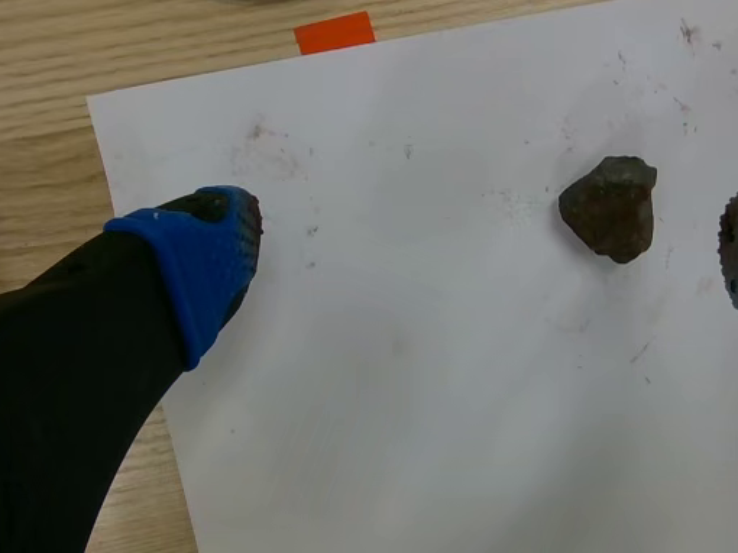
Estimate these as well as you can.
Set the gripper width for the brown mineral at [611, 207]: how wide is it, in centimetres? To grasp the brown mineral at [611, 207], the gripper must open about 2.4 centimetres.
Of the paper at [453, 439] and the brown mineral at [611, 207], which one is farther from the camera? Comparing the paper at [453, 439] and the brown mineral at [611, 207], the more distant object is the paper.
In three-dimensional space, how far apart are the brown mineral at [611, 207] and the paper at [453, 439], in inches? In the real scene, the brown mineral at [611, 207] and the paper at [453, 439] are separated by 3.2 inches, point to point.
